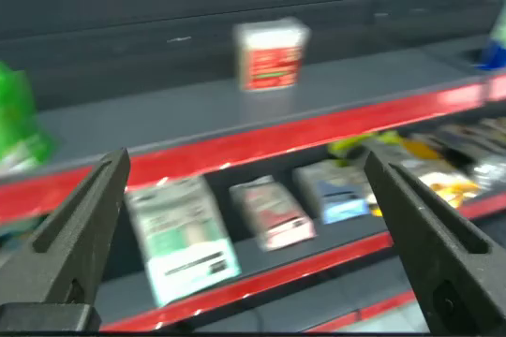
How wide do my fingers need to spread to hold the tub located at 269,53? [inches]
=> 3.7 in
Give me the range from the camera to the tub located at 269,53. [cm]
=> 42.9 cm
